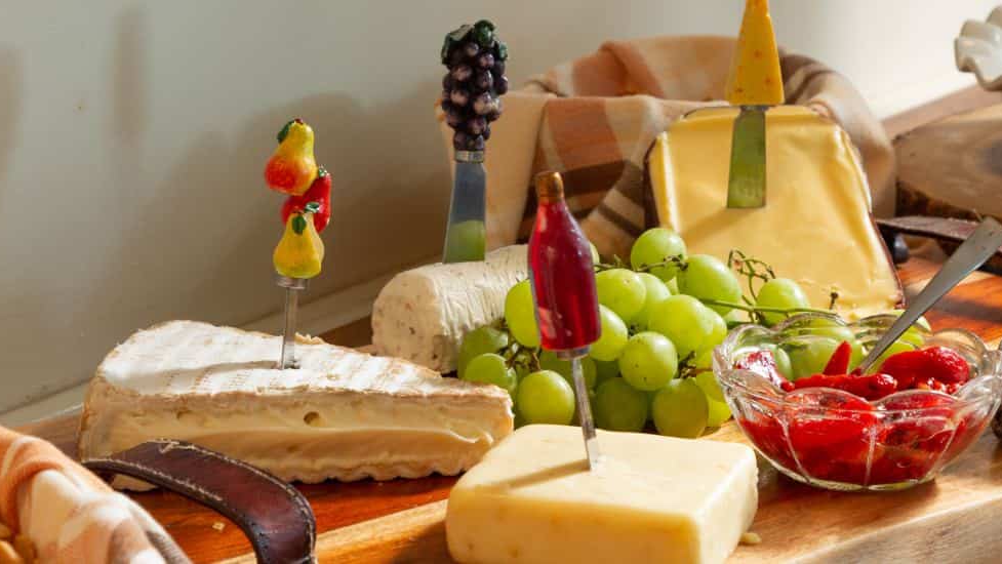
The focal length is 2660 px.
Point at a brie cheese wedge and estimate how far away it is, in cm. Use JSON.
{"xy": [287, 405], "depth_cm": 103.7}
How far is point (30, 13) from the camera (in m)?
1.137
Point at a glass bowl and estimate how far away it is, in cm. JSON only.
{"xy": [850, 418], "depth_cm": 99.8}
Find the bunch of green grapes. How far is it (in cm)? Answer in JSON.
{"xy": [638, 337], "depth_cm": 108.9}
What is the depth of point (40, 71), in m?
1.148
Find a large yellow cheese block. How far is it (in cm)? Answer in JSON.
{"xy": [794, 211], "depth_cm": 124.2}
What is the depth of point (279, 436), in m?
1.043
